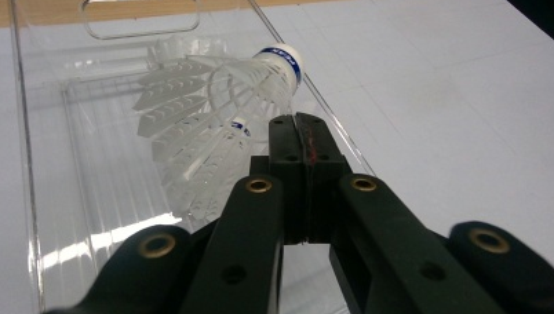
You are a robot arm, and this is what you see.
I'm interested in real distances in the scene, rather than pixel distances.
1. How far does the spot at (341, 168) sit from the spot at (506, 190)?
11.3 inches
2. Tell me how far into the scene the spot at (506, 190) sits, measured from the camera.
11.3 inches
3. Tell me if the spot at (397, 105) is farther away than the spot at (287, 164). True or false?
true
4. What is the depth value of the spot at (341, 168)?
3.5 inches
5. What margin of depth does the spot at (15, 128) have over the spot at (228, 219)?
6.1 inches
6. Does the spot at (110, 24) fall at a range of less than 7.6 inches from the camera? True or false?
false
